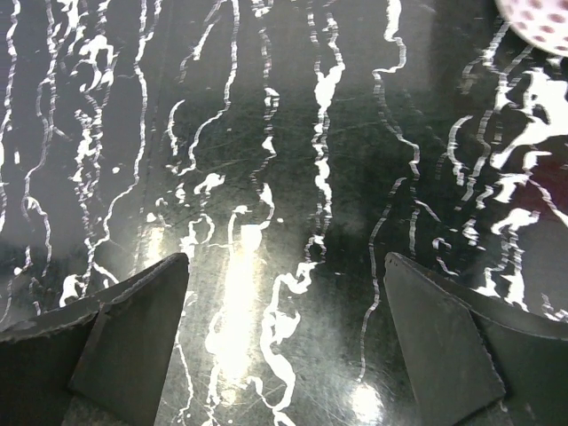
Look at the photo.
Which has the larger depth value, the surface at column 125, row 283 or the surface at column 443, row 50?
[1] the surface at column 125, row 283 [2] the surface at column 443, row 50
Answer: [2]
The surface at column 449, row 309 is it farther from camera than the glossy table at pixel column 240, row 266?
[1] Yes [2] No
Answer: [2]
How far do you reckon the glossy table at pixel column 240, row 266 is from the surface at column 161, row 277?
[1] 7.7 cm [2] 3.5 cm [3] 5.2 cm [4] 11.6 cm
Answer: [4]
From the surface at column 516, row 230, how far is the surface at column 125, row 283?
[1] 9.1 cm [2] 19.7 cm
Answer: [2]
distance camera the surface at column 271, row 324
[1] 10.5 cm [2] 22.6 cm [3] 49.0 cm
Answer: [2]
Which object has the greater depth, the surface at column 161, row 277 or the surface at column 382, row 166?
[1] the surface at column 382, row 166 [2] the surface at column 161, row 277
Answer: [1]
